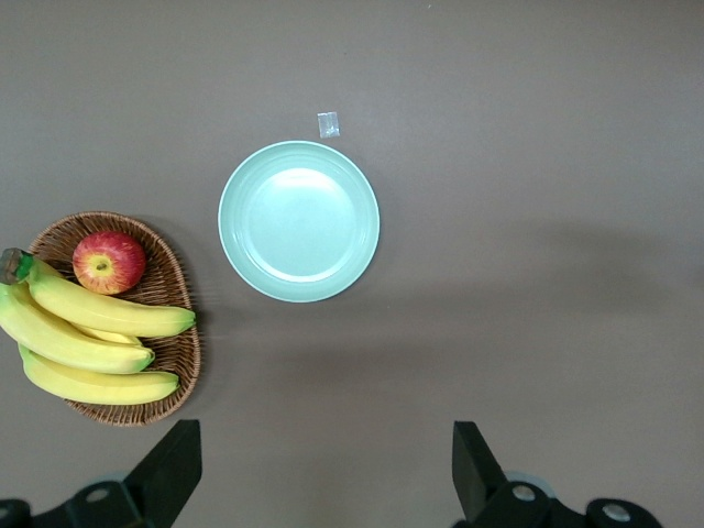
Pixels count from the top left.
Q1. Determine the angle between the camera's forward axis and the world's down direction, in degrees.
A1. 8 deg.

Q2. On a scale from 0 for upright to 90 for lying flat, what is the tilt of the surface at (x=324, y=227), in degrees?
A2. 89 deg.

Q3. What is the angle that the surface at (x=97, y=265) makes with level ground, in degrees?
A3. 13 deg.

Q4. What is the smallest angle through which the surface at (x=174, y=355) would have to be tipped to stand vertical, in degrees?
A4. 76 deg.

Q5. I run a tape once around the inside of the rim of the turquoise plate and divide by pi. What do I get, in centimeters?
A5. 19 centimetres.

